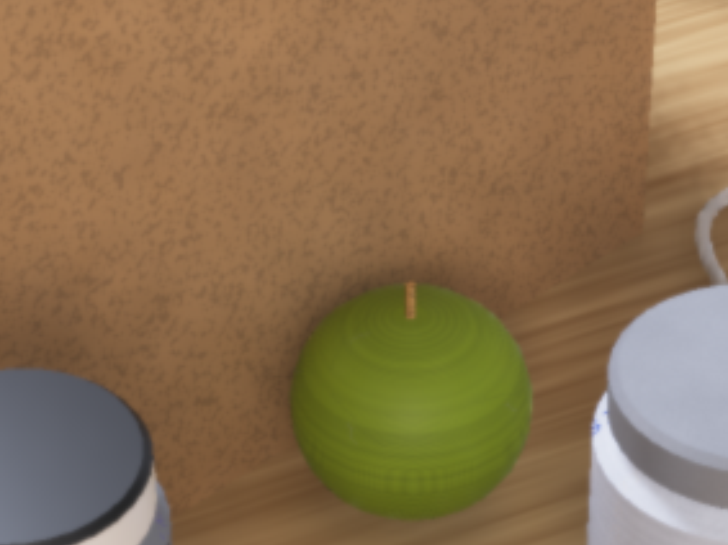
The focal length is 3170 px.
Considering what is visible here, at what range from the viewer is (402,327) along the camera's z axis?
80.1 centimetres

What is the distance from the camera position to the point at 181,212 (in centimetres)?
77.4

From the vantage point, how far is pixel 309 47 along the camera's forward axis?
779 millimetres

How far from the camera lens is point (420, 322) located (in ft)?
2.632

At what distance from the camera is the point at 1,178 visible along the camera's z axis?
2.374 feet
